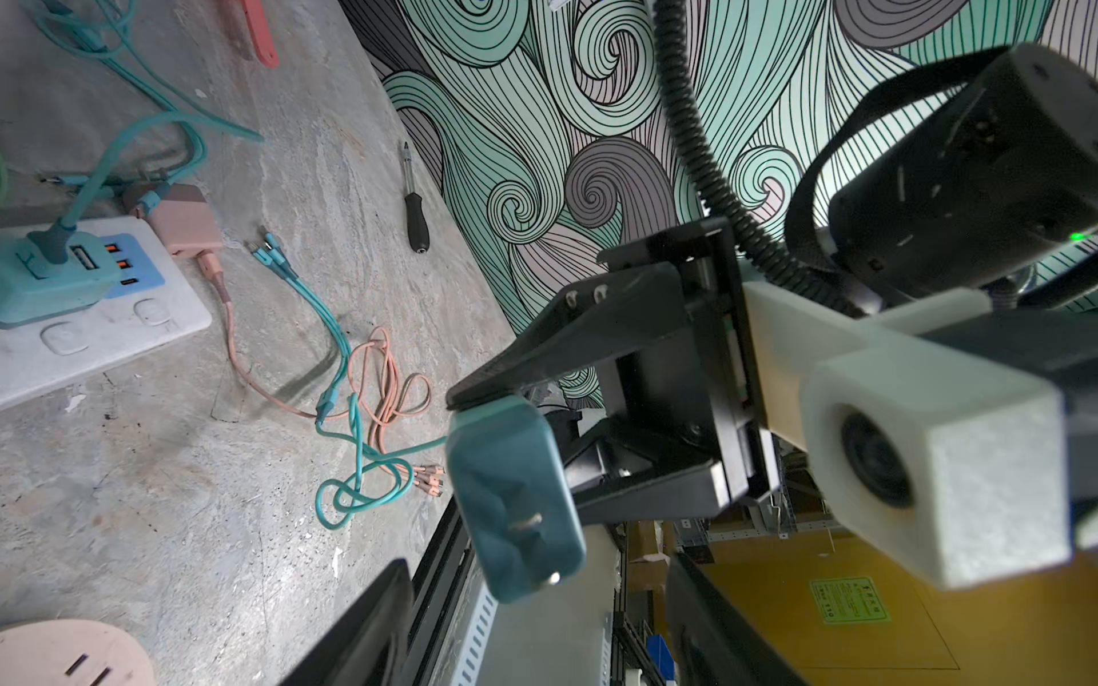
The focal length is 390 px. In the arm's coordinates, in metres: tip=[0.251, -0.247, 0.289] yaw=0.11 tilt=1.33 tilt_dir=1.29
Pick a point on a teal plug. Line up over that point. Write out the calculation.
Teal plug: pixel (86, 267)
Where the gripper would land: (537, 575)
Offset right in the picture ~ -0.100 m
Offset up in the picture ~ 0.135 m
Picture right, in the arm's axes = (cos(yaw), sin(yaw)) = (cos(0.11), sin(0.11)) = (0.994, 0.110)
Picture up, in the arm's axes = (-sin(yaw), cos(yaw)) = (-0.110, 0.994)
Move = offset right * picture right + offset up * picture up = -0.100 * (0.994, 0.110) + 0.135 * (-0.110, 0.994) = (-0.114, 0.123) m
Goal = tip + move = (0.251, -0.247) + (-0.114, 0.123) = (0.137, -0.124) m
Length of the move = sqrt((-0.114)**2 + 0.123**2) = 0.168 m
Already lined up (within 0.02 m)? 0.168 >= 0.02, so no
